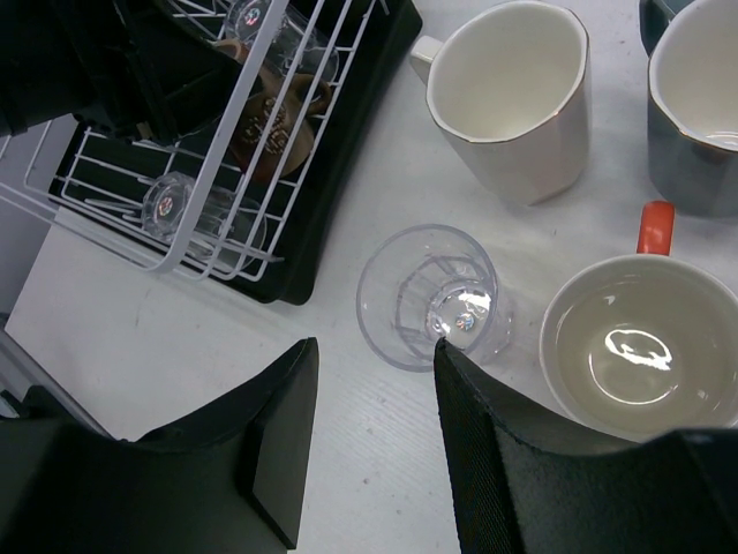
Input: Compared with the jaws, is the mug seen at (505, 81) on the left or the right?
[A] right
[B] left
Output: [A]
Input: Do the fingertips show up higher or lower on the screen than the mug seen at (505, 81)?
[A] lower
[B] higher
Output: [A]
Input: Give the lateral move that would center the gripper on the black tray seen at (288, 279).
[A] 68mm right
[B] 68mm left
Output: [B]
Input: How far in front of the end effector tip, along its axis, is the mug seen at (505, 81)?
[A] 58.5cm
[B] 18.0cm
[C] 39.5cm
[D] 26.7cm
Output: [B]
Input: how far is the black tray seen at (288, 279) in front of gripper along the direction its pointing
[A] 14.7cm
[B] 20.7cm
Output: [A]
